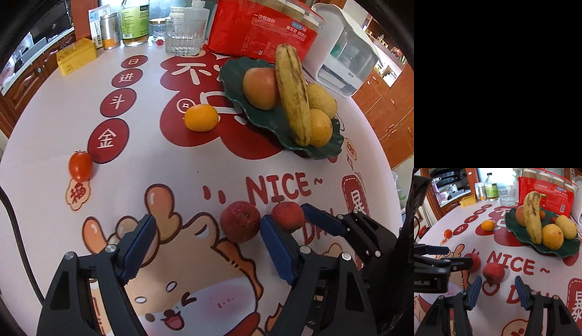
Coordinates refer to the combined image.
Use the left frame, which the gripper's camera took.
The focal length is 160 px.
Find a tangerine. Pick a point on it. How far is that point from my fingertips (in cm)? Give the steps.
Where the fingertips would meet: at (206, 216), depth ≈ 13.1 cm
Tangerine: at (201, 117), depth ≈ 15.3 cm
Forward = object depth − fingertip depth = 15.3 − 13.1 = 2.2 cm
Right of the fingertips ≈ -0.4 cm
Down from the fingertips ≈ -9.3 cm
Distance = √(forward² + right² + down²) = √(2.2² + (-0.4)² + (-9.3)²) = 9.6 cm
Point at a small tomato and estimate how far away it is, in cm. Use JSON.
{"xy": [79, 165], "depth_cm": 11.5}
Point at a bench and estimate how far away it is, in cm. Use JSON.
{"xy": [160, 165], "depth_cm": 15.1}
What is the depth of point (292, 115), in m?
0.151
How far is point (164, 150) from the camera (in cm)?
15.9
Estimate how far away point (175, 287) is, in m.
0.108
